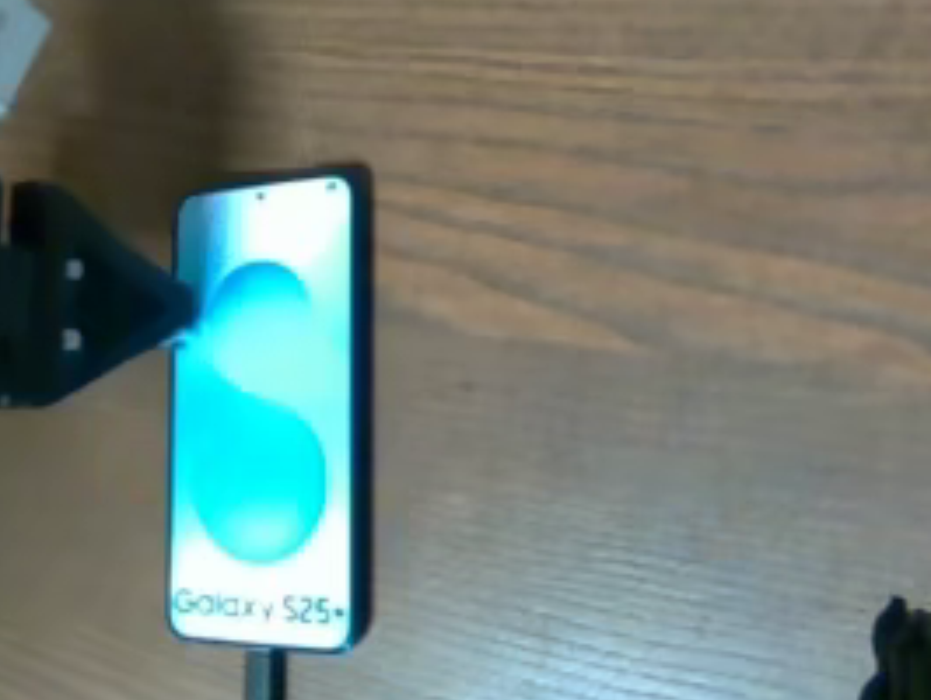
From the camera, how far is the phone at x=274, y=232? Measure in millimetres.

Around 388 millimetres.

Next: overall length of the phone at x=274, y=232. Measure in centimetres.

close to 15.8 centimetres

